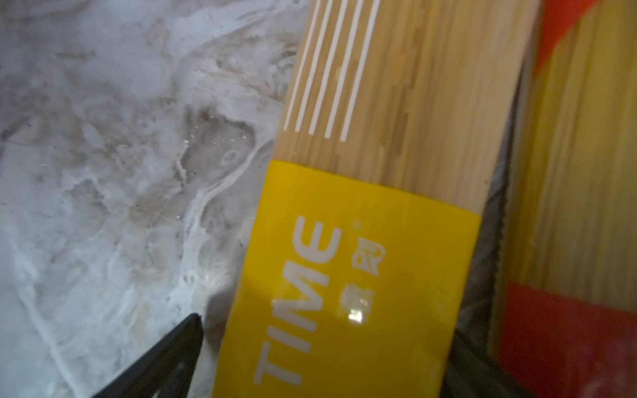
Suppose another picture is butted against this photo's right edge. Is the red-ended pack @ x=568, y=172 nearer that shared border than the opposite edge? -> yes
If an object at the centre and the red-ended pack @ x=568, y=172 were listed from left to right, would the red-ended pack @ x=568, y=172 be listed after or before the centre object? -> after
